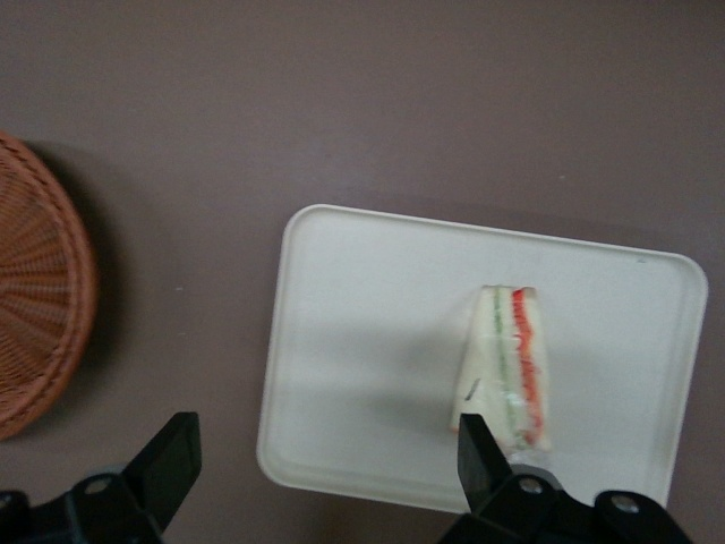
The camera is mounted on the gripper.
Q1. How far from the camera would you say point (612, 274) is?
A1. 15.3 inches

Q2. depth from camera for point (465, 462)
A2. 5.3 inches

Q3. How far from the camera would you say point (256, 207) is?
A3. 15.9 inches

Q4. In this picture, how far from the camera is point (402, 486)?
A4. 16.2 inches

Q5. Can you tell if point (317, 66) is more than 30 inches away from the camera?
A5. no

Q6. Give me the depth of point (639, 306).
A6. 15.3 inches

